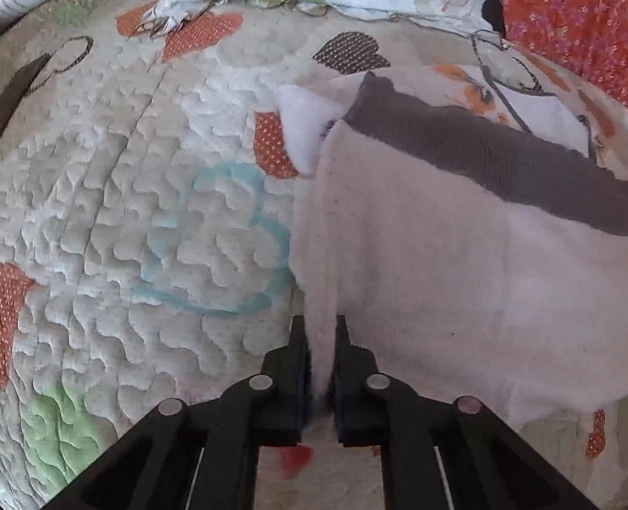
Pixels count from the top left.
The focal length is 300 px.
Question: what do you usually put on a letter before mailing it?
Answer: a postage stamp

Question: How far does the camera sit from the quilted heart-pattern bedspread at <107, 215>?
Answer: 15.5 cm.

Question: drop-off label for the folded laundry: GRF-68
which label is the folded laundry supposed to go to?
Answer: the folded laundry should go to GRF-68.

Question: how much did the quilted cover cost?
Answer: i can't tell its price from a photo.

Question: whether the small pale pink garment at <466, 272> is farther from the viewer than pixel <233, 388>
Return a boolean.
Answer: True

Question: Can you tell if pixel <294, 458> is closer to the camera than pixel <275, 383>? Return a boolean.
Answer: False

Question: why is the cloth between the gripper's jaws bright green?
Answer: it's not green, it's pale pink

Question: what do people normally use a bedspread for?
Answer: covering a bed

